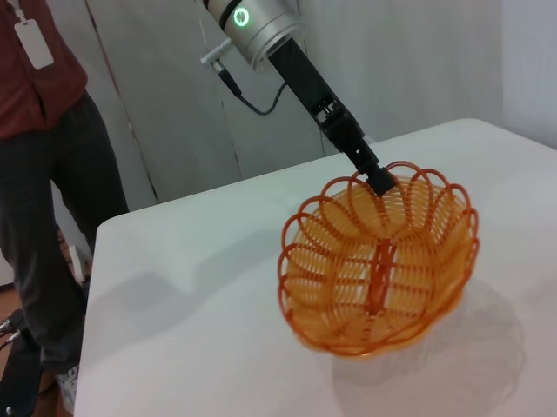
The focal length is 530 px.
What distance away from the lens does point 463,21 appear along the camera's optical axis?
90.8 cm

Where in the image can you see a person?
(35,173)

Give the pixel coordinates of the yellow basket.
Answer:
(379, 268)

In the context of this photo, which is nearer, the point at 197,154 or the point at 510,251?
the point at 510,251

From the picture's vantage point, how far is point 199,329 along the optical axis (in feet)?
1.65

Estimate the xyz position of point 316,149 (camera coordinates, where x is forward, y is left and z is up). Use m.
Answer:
(2.225, -0.135, 0.256)

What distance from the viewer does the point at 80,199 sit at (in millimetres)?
1395

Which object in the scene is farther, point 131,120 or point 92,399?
point 131,120

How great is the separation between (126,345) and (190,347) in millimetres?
65

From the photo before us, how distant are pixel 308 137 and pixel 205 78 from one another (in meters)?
0.48

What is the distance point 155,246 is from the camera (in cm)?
66.5

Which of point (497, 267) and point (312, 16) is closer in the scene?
point (497, 267)

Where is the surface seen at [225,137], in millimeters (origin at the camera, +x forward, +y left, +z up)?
(2125, 236, 293)

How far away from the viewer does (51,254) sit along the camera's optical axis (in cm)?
130.0

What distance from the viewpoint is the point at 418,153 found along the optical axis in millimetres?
792

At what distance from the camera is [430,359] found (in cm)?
42.5

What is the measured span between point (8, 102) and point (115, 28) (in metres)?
0.84

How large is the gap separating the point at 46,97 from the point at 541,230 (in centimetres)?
104.0

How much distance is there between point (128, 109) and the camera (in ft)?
6.56
